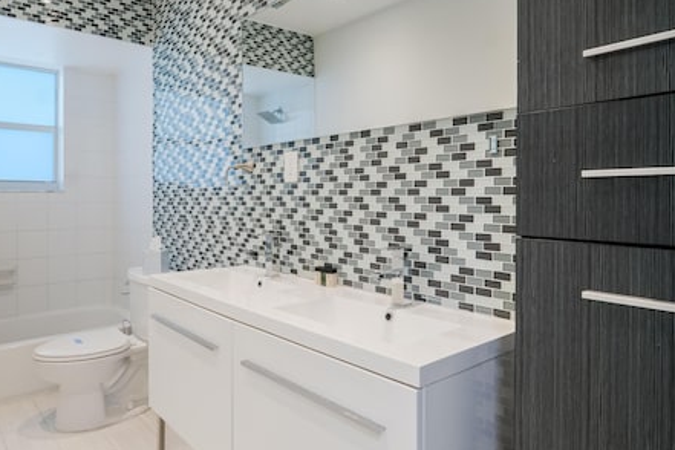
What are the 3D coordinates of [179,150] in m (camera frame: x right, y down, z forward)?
(-0.99, -0.47, 2.90)

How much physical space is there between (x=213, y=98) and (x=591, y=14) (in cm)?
204

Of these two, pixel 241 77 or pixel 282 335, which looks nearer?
pixel 282 335

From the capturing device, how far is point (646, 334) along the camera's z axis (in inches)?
33.5

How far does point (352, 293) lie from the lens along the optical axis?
5.93 ft

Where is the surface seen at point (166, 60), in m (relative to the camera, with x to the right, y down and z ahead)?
(-1.12, -1.08, 2.97)

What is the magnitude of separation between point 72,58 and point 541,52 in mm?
3454

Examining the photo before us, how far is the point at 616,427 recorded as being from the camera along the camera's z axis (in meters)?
0.88

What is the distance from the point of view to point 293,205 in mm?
2109

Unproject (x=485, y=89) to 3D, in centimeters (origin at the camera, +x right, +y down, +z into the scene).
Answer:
(42, -40, 144)

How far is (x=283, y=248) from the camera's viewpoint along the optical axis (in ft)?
7.11

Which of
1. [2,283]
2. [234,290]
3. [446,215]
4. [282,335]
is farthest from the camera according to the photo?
[2,283]

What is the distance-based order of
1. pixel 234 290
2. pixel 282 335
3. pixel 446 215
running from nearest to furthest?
pixel 282 335 < pixel 446 215 < pixel 234 290

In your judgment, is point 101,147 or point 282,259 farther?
point 101,147

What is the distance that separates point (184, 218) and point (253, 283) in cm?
104

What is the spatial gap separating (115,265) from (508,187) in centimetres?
343

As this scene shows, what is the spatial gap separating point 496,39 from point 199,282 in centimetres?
141

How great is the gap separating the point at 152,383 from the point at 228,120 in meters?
1.32

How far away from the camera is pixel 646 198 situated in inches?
33.1

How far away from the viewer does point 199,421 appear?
1688 millimetres

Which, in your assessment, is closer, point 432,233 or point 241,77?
point 432,233

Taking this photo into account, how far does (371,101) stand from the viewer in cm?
175

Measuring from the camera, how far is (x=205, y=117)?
8.62 feet
